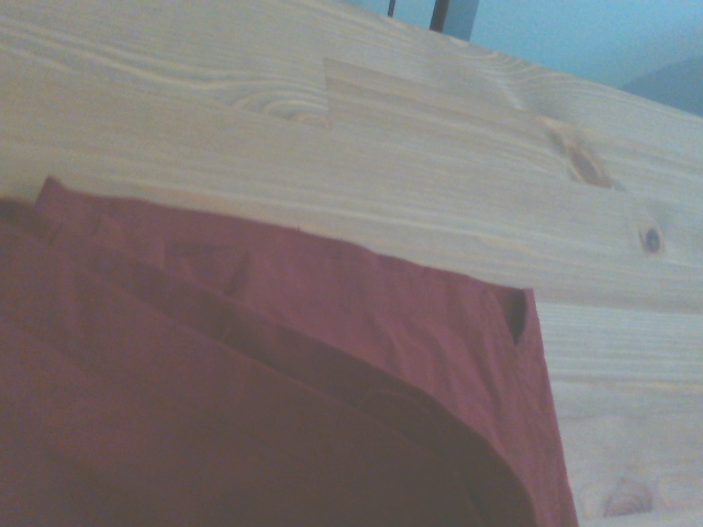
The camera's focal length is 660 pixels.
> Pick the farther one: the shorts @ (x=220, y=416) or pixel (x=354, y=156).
Pixel (x=354, y=156)
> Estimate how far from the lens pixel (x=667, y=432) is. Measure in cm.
37.2 centimetres
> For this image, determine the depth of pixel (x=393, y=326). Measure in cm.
31.0 centimetres
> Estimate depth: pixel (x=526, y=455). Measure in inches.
12.4 inches
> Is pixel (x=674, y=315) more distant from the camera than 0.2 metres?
Yes
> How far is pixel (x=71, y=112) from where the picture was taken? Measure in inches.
10.7 inches
